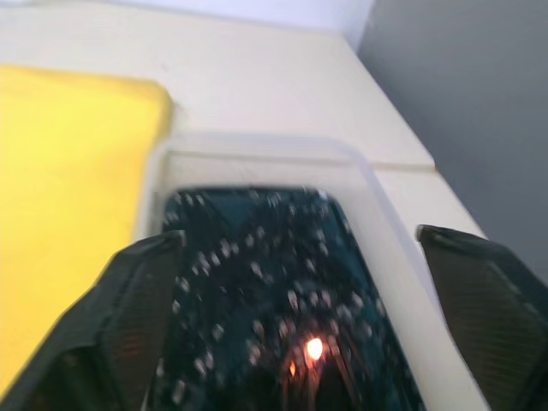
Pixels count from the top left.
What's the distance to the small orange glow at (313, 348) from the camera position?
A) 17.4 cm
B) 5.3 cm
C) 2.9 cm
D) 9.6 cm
A) 17.4 cm
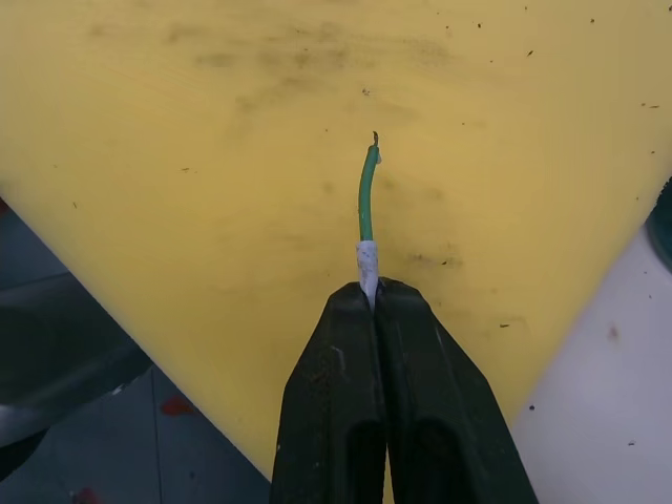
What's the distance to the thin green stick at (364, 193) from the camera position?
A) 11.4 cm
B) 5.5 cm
A) 11.4 cm
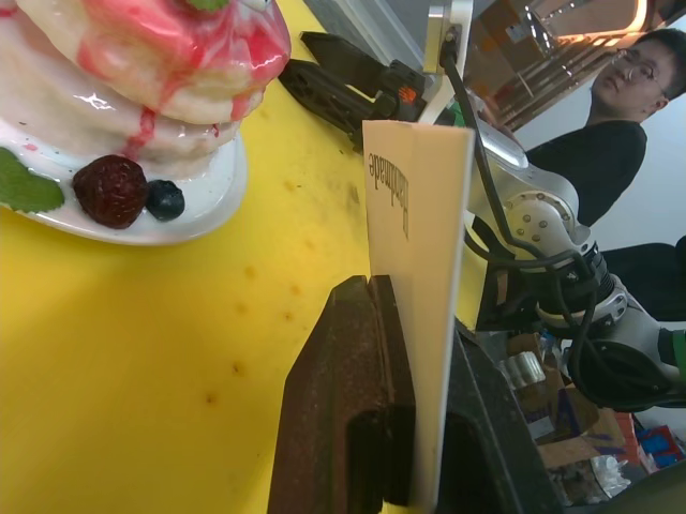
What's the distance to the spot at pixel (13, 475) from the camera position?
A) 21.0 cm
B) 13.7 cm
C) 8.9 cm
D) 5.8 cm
C) 8.9 cm
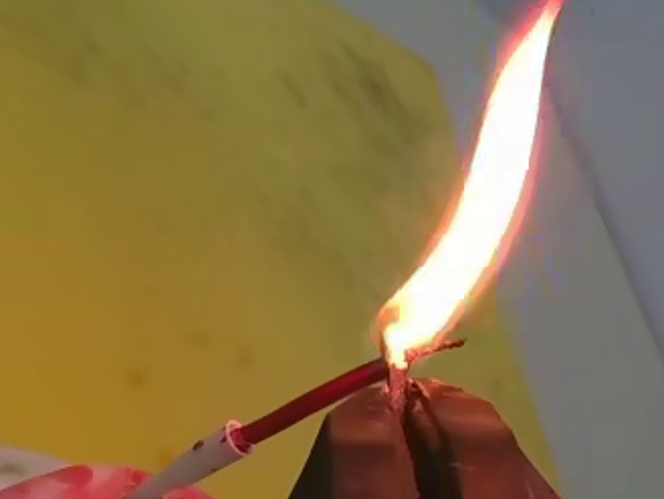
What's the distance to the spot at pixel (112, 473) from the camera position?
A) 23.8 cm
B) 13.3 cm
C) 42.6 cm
B) 13.3 cm
